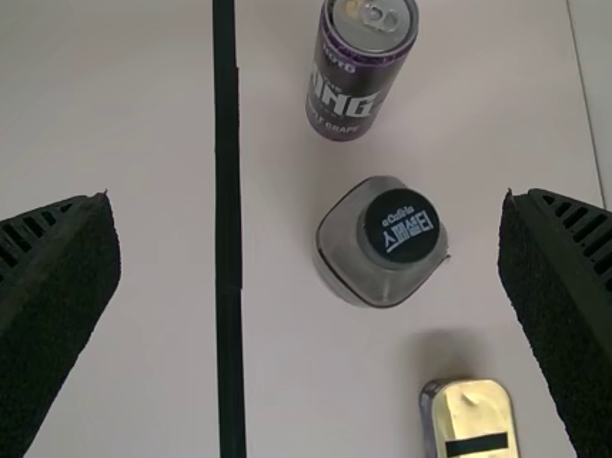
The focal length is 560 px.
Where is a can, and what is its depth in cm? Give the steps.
Location: (368, 16)
Opposite edges: (316, 36), (395, 76)
Span in the image = √((395 - 316)² + (76 - 36)²) = 89 px
Physical span ≈ 5.3 cm
Depth = focal length · physical span / span in the image = 560 · 5.3 / 89 = 33.3 cm
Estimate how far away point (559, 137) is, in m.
0.483
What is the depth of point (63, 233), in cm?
9.6
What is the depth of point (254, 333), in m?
0.410
